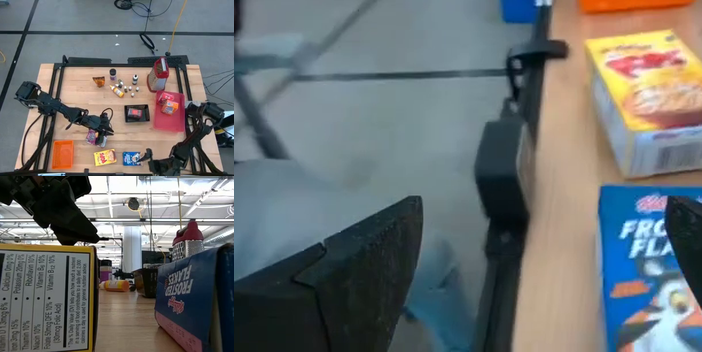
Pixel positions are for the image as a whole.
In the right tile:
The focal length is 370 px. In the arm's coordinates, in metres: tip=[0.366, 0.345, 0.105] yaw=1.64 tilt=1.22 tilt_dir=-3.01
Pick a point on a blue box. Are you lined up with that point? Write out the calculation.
Blue box: pixel (678, 260)
Spot straight below the gripper: (565, 341)
Offset right in the image ≈ 0.035 m
Offset up in the image ≈ -0.015 m (measured parallel to the ground, though from here the point appears above the landing spot)
Image right, in the arm's axes = (cos(yaw), sin(yaw)) = (cos(1.64), sin(1.64)) = (-0.069, 0.998)
Image up, in the arm's axes = (-sin(yaw), cos(yaw)) = (-0.998, -0.069)
Move = offset right × image right + offset up × image up = 0.035 × (-0.069, 0.998) + (-0.015) × (-0.998, -0.069) = (0.013, 0.036) m
Target = tip + move = (0.366, 0.345) + (0.013, 0.036) = (0.379, 0.381) m
Length of the move = √(0.013² + 0.036²) = 0.038 m
Lined up (within 0.02 m)? 0.038 ≥ 0.02, so no
